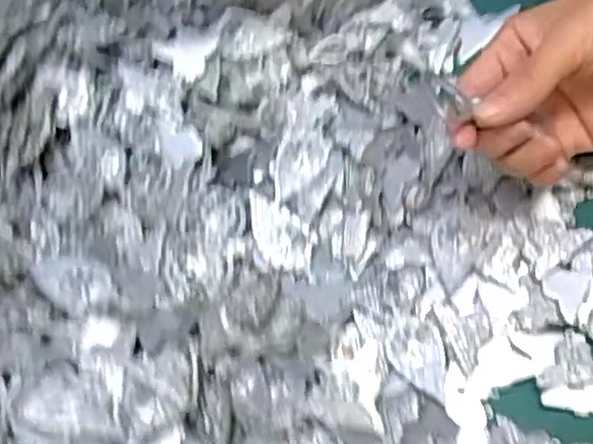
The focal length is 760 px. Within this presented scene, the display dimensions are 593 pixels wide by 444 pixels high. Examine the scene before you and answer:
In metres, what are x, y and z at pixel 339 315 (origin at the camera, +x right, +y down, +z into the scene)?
(0.021, 0.046, 0.373)

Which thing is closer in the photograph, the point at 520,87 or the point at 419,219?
the point at 520,87

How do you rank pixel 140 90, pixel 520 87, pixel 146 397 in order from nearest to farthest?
1. pixel 520 87
2. pixel 146 397
3. pixel 140 90

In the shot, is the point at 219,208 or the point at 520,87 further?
the point at 219,208

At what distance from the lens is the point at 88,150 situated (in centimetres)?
44.0

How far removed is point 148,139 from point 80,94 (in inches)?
1.95

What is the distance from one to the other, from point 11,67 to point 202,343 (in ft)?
0.59

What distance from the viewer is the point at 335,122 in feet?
1.43

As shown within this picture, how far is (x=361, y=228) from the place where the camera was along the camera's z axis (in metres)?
0.40

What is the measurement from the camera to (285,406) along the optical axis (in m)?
0.36

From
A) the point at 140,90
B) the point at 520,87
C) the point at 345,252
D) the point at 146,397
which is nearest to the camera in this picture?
the point at 520,87

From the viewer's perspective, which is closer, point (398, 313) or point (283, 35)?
point (398, 313)

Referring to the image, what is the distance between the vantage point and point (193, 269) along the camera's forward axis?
0.40m

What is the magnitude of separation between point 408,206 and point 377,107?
0.202 feet

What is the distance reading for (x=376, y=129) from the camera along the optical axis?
41.8 cm

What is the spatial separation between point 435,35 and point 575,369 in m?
0.22

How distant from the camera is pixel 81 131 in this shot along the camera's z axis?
0.45 metres

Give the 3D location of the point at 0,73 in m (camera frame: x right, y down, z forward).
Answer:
(-0.152, -0.077, 0.436)

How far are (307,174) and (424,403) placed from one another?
0.457 ft

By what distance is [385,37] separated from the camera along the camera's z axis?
465 mm

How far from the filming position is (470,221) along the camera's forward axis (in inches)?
14.91

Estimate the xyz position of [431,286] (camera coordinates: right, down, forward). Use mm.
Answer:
(68, 33, 379)

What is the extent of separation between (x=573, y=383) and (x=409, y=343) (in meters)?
0.08
